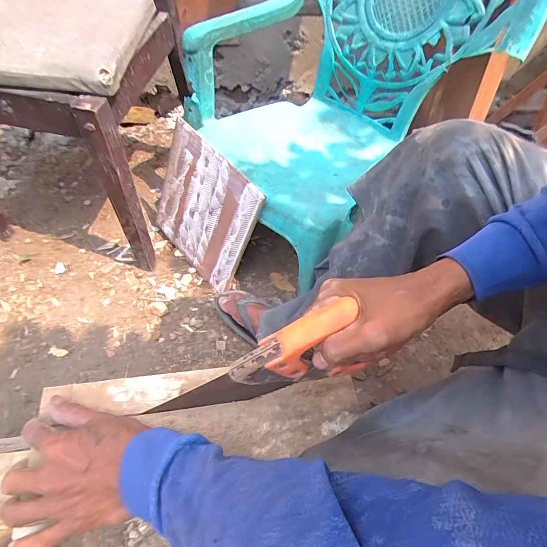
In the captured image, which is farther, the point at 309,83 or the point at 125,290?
the point at 309,83

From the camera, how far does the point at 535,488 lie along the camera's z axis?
279 millimetres

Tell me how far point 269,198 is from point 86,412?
1.503 ft

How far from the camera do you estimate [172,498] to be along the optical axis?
0.832 ft

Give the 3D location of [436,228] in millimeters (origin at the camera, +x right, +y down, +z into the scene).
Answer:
(220, -61, 482)

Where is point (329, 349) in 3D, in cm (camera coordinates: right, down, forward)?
(4.8, 6.4, 30.3)

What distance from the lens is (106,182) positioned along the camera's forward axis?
64.4 cm

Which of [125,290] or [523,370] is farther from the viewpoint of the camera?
[125,290]

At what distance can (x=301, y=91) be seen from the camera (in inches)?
48.97

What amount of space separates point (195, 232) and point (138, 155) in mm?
411

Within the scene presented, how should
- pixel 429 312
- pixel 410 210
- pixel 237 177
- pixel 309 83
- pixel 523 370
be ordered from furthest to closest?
1. pixel 309 83
2. pixel 237 177
3. pixel 410 210
4. pixel 523 370
5. pixel 429 312

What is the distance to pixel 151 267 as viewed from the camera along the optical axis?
0.858 m

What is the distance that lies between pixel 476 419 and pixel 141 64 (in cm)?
75.2

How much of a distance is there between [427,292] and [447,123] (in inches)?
10.73

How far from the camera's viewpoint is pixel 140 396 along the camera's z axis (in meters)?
0.401

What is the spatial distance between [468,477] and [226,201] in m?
0.593

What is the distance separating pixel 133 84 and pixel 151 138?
0.511 m

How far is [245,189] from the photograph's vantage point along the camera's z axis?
680 mm

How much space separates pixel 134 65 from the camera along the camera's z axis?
2.080 feet

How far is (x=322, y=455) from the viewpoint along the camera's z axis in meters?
0.322

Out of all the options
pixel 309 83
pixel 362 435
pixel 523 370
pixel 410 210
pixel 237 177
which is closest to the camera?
pixel 362 435

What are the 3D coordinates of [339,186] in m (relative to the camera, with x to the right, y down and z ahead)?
(0.137, -0.181, 0.741)

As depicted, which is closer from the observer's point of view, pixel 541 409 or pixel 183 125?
pixel 541 409
